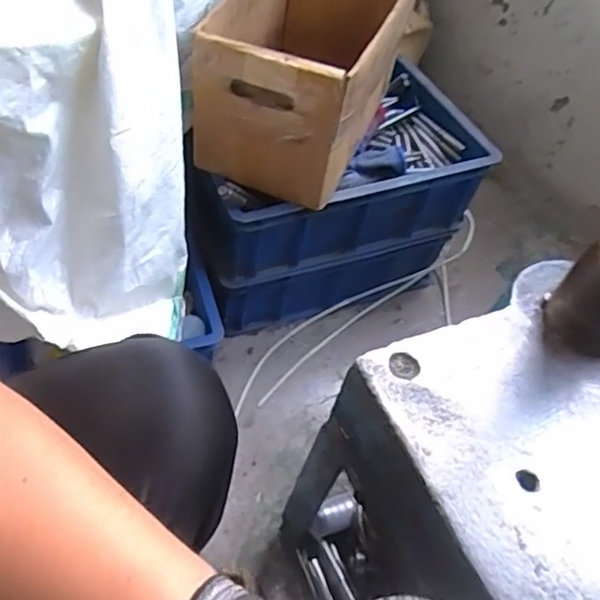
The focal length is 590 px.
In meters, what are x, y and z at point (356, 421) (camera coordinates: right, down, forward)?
(0.039, 0.090, 0.481)

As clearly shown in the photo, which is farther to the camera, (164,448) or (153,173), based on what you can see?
(153,173)

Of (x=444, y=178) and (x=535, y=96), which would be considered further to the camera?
(x=535, y=96)

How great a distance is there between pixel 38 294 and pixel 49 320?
32mm

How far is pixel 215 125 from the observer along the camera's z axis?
0.712 metres

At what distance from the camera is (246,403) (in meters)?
0.907

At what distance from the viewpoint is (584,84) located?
111.1 cm

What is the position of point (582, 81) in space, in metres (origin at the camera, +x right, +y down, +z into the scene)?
(0.491, -0.395, 1.111)

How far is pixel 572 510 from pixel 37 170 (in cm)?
54.2

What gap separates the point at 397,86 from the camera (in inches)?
38.09

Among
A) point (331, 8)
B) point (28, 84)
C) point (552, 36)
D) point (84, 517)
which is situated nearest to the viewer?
point (84, 517)

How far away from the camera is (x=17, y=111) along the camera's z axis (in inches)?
20.91

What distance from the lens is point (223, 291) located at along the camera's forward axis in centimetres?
86.5

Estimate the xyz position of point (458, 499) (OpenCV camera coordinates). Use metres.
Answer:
(0.095, 0.123, 0.415)

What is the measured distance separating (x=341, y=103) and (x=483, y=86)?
816mm

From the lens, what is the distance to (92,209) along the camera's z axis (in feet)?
1.994

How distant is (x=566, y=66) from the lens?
112.5 centimetres

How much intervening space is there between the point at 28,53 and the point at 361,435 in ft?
1.496

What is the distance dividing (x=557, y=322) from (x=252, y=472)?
0.491m

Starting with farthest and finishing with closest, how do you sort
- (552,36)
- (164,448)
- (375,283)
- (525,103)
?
(525,103), (552,36), (375,283), (164,448)

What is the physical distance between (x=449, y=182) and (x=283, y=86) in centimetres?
31.4

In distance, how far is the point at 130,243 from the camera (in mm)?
618

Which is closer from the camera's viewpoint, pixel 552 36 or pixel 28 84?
pixel 28 84
